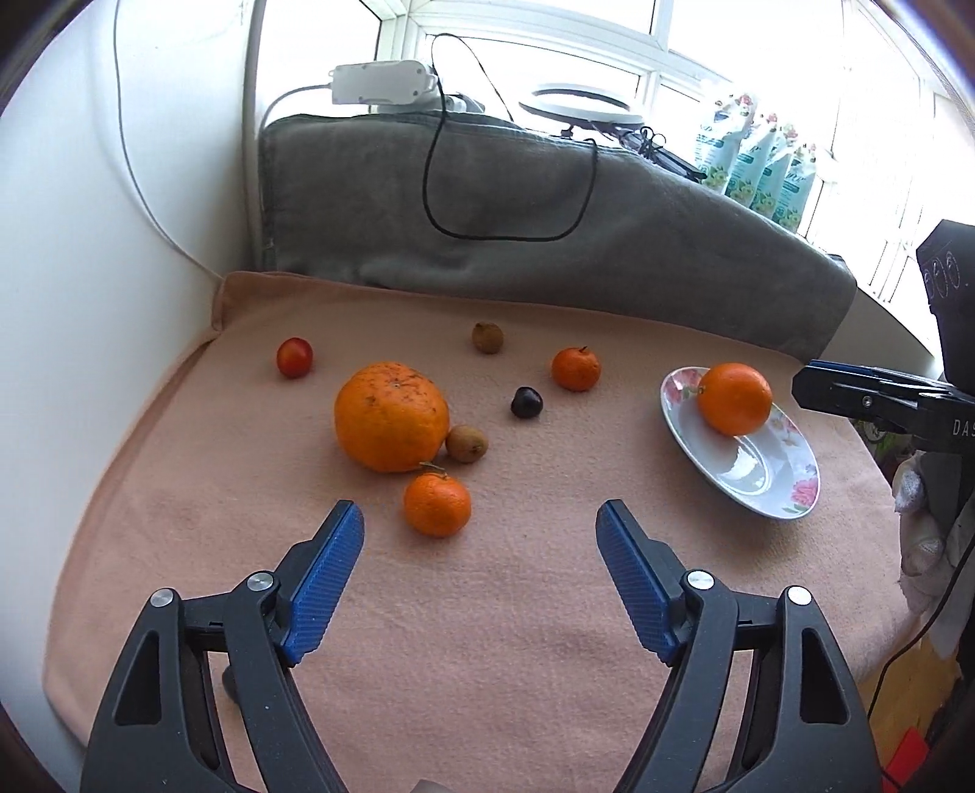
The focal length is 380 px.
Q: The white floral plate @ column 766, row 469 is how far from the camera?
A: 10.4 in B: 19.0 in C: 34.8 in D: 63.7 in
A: A
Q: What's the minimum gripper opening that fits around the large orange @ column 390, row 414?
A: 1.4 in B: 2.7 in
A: B
